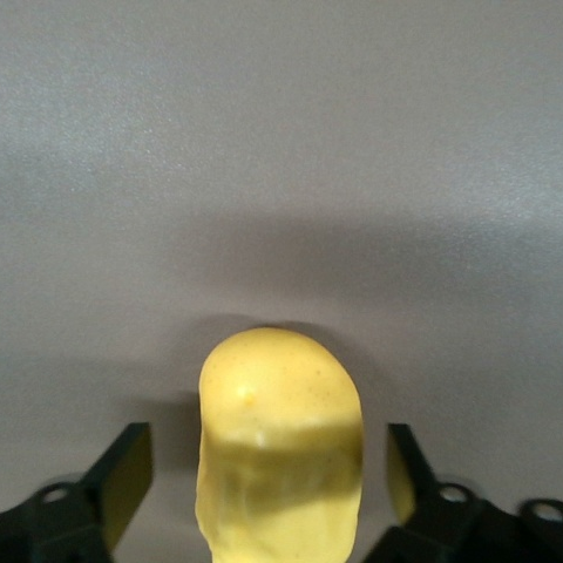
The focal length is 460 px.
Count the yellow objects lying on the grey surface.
There is one yellow object.
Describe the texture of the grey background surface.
It has a fine, slightly speckled grain with a soft sheen.
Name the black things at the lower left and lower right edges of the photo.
gripper fingers
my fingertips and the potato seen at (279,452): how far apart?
I'd put it at 4.0 cm.
